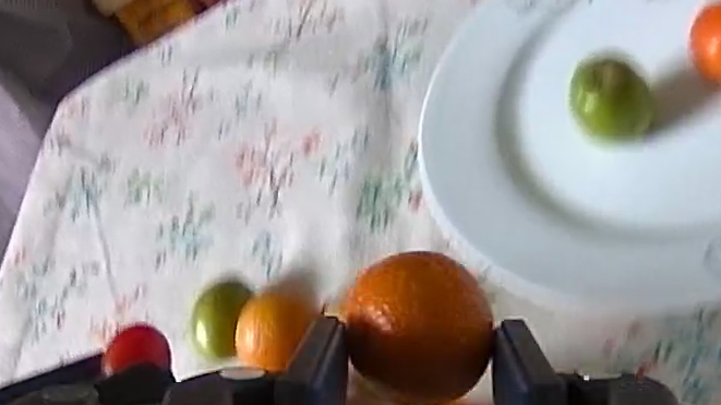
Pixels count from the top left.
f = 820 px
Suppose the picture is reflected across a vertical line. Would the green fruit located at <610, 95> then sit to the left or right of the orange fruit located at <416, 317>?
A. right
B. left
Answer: B.
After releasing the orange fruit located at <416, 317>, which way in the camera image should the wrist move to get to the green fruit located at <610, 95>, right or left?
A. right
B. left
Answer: A.
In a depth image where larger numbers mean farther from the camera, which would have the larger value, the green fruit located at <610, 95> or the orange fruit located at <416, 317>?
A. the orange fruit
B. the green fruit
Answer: B.
